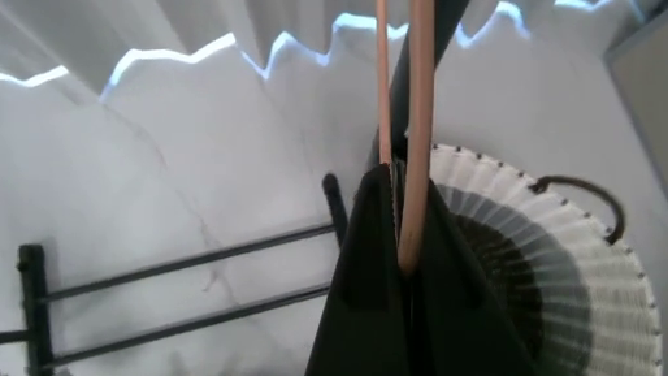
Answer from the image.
From the viewpoint of this photo, point <547, 370> is 785 mm away.
The camera is separated from point <121, 51> by 1094 mm.
Of point <494, 181> and point <248, 353>, the one nearer the lens is point <494, 181>.
The range from the camera to point <87, 229> is 1041 mm.
The camera depth at point <83, 190> is 1064 mm.
